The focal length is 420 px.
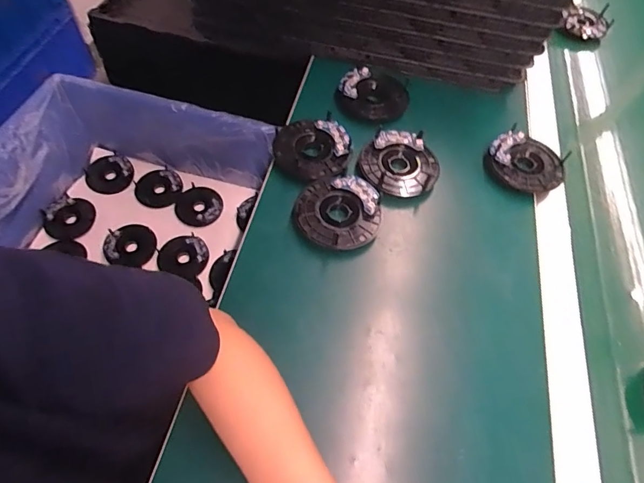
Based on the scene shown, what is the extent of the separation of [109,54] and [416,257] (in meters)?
0.96

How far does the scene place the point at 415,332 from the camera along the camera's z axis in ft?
1.47

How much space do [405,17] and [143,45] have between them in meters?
0.69

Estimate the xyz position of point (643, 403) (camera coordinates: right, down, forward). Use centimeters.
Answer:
(34.3, 17.3, 44.9)

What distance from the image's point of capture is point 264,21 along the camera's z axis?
0.66m

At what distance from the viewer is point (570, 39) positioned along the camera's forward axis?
0.79 m

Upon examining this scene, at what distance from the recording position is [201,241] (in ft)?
2.96

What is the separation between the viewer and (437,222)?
534mm

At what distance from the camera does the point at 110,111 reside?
874mm

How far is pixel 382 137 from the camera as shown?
1.831 ft

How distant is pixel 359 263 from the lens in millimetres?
482

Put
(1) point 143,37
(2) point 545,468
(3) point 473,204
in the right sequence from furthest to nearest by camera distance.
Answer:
(1) point 143,37 → (3) point 473,204 → (2) point 545,468

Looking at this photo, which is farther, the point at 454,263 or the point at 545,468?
the point at 454,263

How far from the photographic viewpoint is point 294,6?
632 mm

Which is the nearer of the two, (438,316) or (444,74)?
(438,316)

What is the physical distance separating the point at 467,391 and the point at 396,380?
0.07 meters

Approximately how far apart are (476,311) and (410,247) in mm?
103

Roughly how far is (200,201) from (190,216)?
45 millimetres

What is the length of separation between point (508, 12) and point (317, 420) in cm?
57.4

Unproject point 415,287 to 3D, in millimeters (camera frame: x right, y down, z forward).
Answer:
(106, 52, 478)

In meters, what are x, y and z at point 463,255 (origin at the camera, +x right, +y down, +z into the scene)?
(0.172, 0.017, 0.510)

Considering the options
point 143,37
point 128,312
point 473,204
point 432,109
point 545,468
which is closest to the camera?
point 128,312

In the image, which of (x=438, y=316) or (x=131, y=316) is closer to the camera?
(x=131, y=316)
